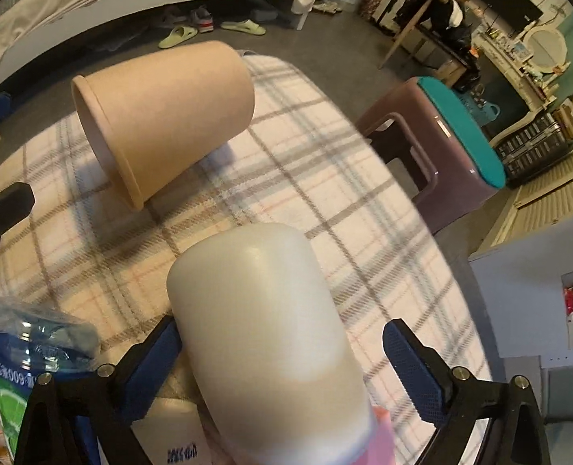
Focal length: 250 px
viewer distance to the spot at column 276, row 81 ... 8.4 in
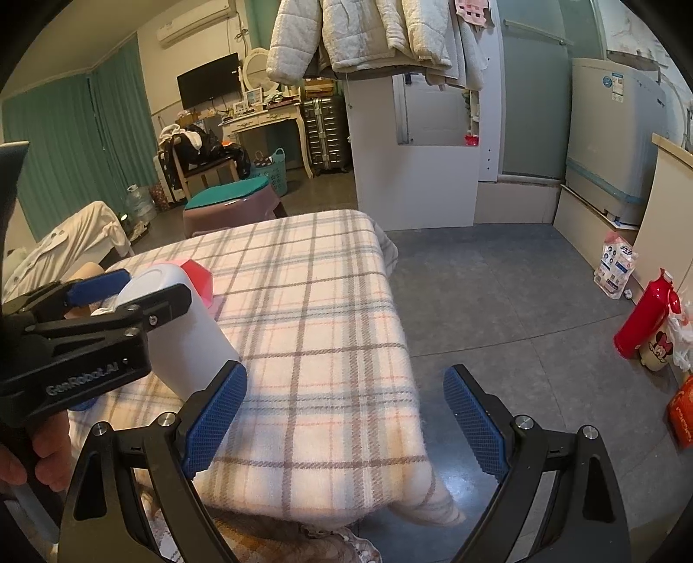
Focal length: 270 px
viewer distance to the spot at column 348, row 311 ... 9.7 in
